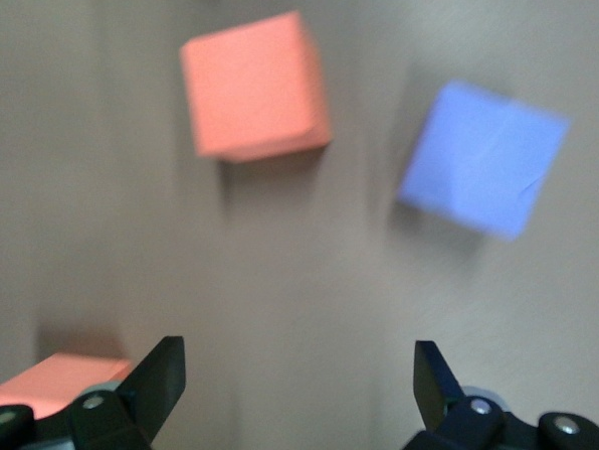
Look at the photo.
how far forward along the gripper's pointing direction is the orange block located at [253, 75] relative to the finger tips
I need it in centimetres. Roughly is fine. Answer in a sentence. The approach-axis offset between the TCP and the orange block located at [253, 75] is 5 cm.
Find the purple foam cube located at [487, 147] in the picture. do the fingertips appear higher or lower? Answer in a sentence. The fingertips are lower in the picture.
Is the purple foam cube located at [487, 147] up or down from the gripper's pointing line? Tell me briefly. Move the gripper up.
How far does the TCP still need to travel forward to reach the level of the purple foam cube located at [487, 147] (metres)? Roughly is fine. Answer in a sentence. The axial distance from the jaws to the purple foam cube located at [487, 147] is 0.03 m.
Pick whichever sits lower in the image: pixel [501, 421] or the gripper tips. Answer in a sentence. In the image, pixel [501, 421] appears lower than the gripper tips.
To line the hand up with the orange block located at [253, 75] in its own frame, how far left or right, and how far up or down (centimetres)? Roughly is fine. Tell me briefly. Move 3 cm to the left and 13 cm up.
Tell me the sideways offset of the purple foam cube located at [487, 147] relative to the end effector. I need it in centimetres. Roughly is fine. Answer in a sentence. The lateral offset of the purple foam cube located at [487, 147] from the gripper fingertips is 9 cm to the right.
